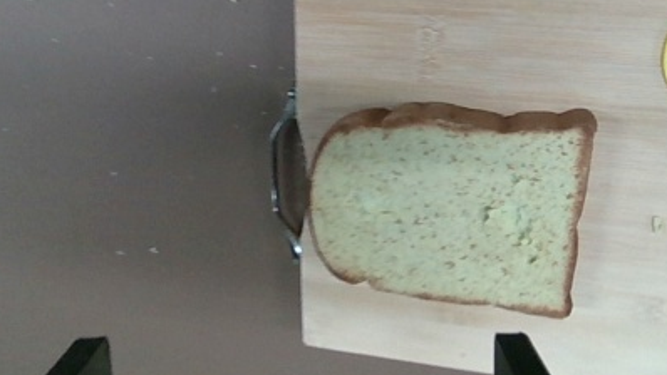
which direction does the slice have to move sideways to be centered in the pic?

left

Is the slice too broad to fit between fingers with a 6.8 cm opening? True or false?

true

